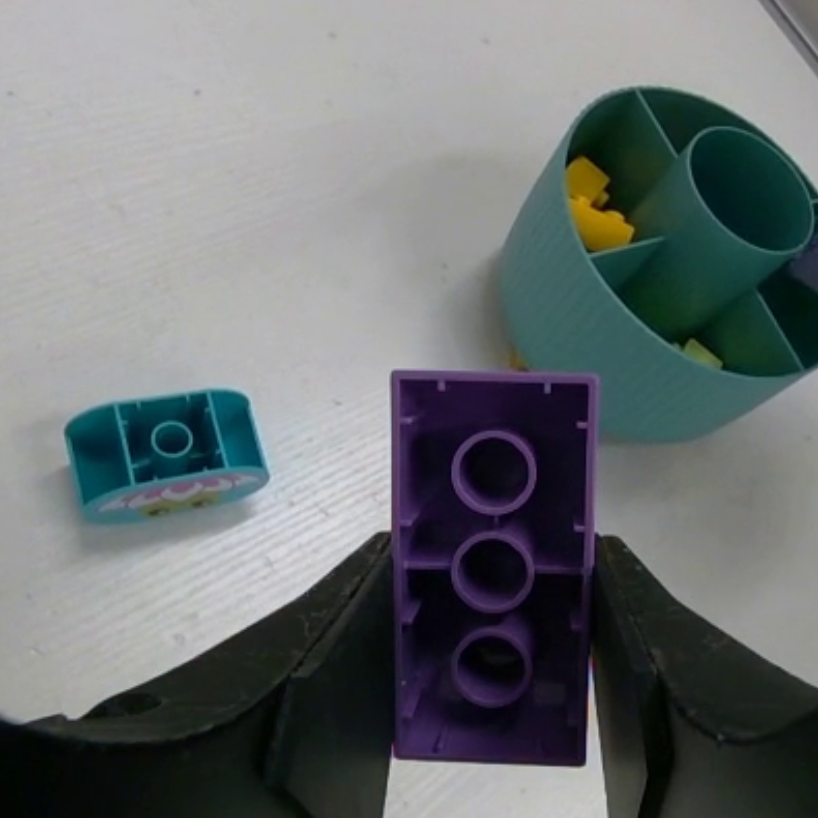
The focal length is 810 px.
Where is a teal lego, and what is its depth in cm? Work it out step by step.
Pixel: (177, 452)
Endpoints: (155, 398), (177, 510)
Size in the image = sqrt((177 - 155)^2 + (510 - 398)^2) = 114 px
Actual size: about 4.1 cm
Distance = focal length * actual size / size in the image = 810 * 4.1 / 114 = 29.1 cm
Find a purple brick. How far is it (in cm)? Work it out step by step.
Pixel: (493, 450)
Endpoints: (488, 761), (495, 374)
Size in the image = sqrt((495 - 488)^2 + (761 - 374)^2) = 387 px
Actual size: about 6.3 cm
Distance = focal length * actual size / size in the image = 810 * 6.3 / 387 = 13.2 cm
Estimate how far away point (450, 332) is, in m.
0.384
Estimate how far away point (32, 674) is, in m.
0.268
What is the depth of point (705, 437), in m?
0.426
